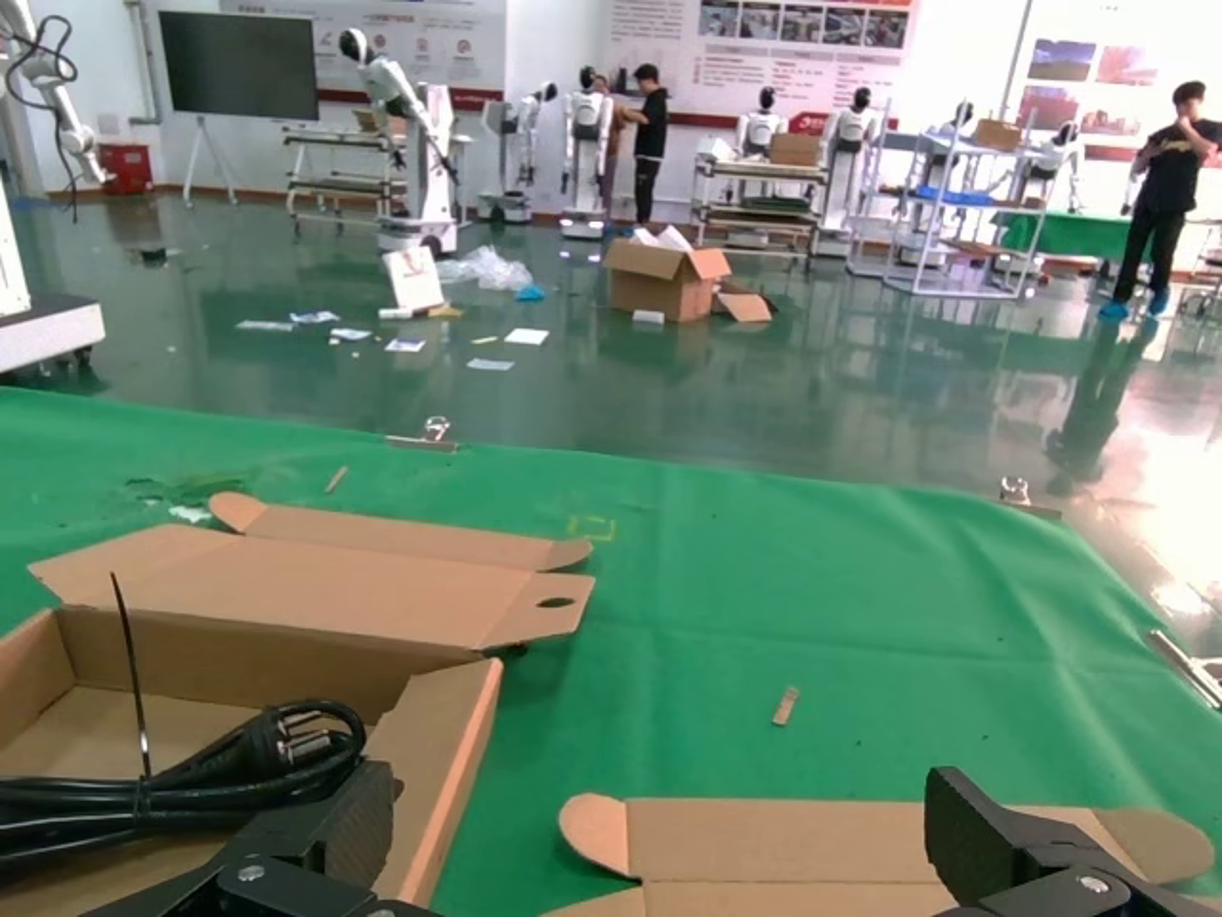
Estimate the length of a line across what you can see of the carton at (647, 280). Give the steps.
Physical size ≈ 56.8 cm
Endpoints: (612, 277), (712, 287)
Size in pixels = √((712 − 612)² + (287 − 277)²) = 100 px
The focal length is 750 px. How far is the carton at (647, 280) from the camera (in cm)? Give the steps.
Depth = focal length × physical size ÷ size in pixels = 750 × 56.8 ÷ 100 = 426.0 cm
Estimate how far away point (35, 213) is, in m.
5.122
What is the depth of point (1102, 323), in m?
4.541
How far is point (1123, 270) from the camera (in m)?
4.647
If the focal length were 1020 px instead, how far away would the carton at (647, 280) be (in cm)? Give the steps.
Depth = focal length × physical size ÷ size in pixels = 1020 × 56.8 ÷ 100 = 579.4 cm
